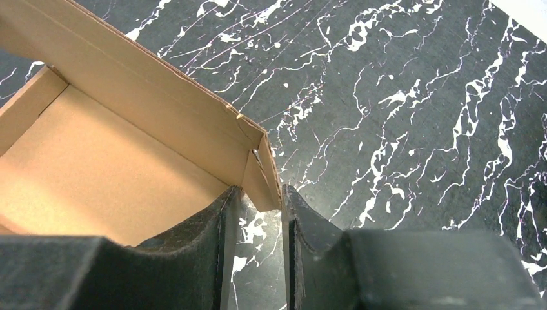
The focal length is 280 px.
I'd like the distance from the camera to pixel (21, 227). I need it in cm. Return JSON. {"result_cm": 23.2}
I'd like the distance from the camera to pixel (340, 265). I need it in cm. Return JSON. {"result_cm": 3.8}
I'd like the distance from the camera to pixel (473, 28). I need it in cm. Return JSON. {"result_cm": 35.9}
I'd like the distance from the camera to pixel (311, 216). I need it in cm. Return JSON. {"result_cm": 9.7}
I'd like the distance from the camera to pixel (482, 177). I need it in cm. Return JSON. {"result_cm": 31.2}
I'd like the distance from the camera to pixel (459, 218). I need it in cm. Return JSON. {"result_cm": 29.7}
